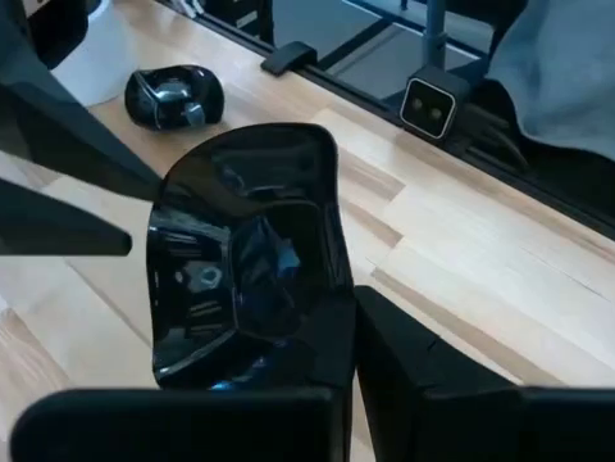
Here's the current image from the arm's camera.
Could you check if pixel [149, 185] is closer to the camera than 8 inches?
Answer:
Yes.
depth check: pixel [232, 356] vs pixel [437, 123], which is farther
Answer:
Pixel [437, 123].
is the glossy black leaf-shaped mini plate at pixel [245, 257] further away than 10 inches from cam
Answer:
No.
What's the spatial distance between pixel [437, 123] and the glossy black leaf-shaped mini plate at pixel [245, 257]? Give it in inches.
Answer:
10.6 inches.
Could you check if pixel [379, 252] is closer to the camera than 20 inches?
Answer:
Yes.
depth of pixel [210, 284]
Give it in inches.
Answer:
5.2 inches.
